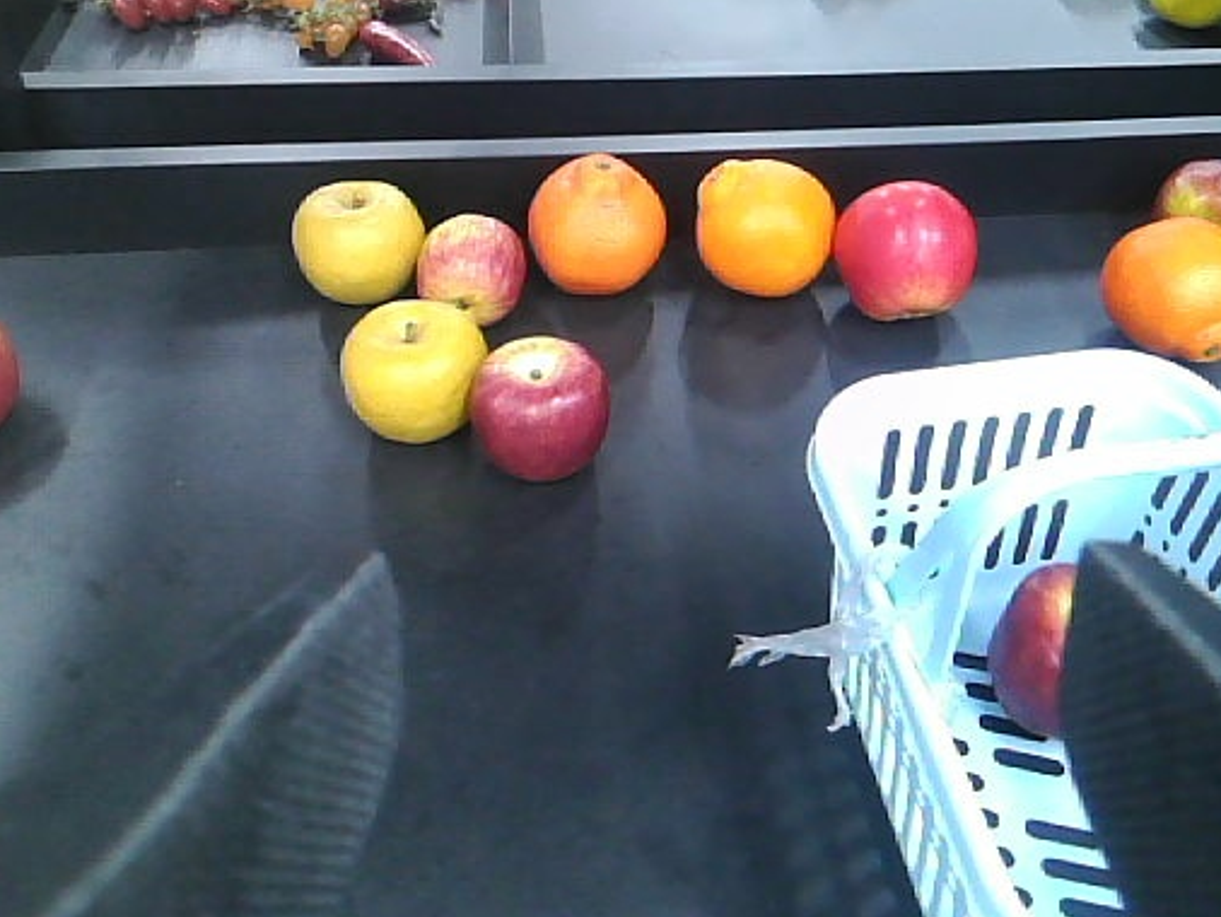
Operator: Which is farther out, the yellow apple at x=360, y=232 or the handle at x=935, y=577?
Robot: the yellow apple
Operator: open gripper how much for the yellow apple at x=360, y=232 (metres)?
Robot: roughly 0.08 m
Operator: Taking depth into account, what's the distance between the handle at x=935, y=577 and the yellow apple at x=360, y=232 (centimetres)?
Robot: roughly 47 cm
